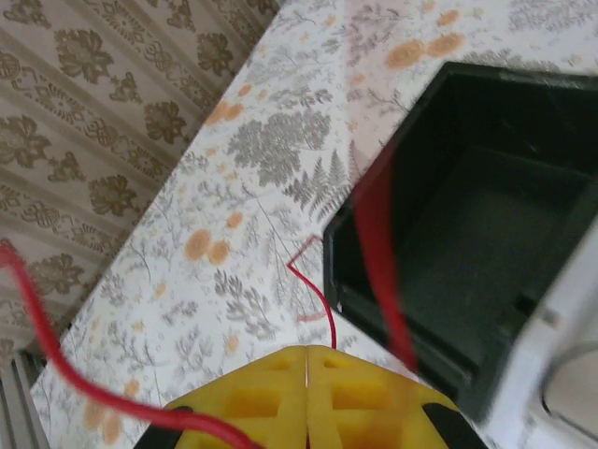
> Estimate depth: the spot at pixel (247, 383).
7.2 cm
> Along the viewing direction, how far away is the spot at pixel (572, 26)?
29.0 cm
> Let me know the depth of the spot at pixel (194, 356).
34.5 cm
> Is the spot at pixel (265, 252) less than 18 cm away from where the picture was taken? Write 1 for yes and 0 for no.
0
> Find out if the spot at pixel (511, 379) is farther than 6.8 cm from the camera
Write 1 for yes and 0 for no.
1
